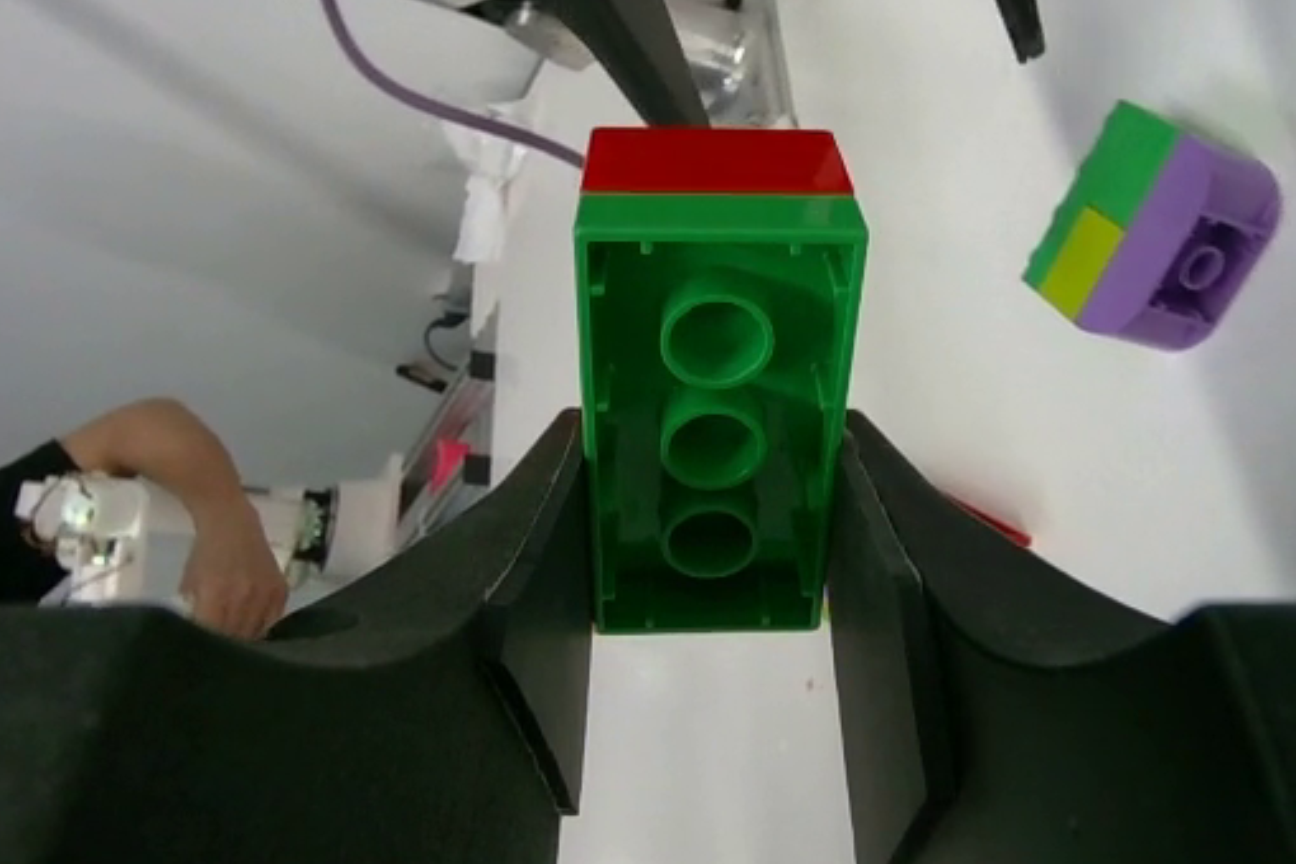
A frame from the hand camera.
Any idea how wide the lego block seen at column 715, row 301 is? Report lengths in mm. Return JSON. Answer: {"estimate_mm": 30}
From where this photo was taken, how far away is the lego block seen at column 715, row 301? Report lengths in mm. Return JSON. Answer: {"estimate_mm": 118}
